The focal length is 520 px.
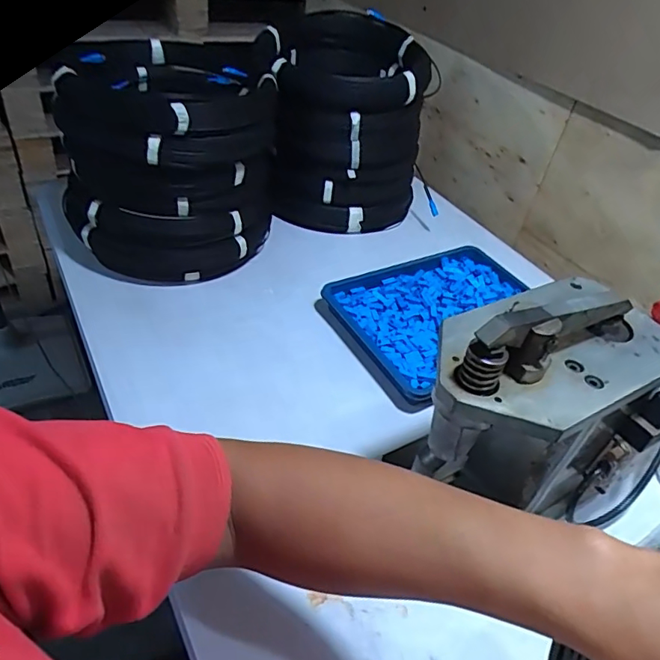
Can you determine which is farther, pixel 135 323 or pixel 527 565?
pixel 135 323

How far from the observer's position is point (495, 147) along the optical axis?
1.09 m

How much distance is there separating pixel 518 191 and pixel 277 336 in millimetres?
623

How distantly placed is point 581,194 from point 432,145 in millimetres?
390

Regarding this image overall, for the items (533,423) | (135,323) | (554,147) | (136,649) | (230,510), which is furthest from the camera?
(554,147)

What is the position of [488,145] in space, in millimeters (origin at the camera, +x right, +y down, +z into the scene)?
(336, -392, 1108)

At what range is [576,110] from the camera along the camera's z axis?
35.71 inches

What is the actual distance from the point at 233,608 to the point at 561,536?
0.31 m

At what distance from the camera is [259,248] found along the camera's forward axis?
0.83 m

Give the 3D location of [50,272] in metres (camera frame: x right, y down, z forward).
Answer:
(-0.852, -0.177, 1.591)

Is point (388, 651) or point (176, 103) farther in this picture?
point (176, 103)

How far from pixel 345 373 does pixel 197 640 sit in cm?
34.3

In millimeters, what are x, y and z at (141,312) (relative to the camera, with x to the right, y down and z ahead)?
(-262, -24, 724)

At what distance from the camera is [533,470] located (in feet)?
1.60

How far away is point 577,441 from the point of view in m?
0.45

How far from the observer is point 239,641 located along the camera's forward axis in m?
0.44

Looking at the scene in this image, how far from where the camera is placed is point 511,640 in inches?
18.50

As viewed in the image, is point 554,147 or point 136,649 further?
point 554,147

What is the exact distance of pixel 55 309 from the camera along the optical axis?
1.60m

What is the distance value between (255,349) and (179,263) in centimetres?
16.8

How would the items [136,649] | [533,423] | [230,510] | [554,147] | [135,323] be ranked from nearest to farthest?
[230,510]
[533,423]
[136,649]
[135,323]
[554,147]

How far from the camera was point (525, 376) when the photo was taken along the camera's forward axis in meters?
0.40

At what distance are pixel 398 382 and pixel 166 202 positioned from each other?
0.38 metres
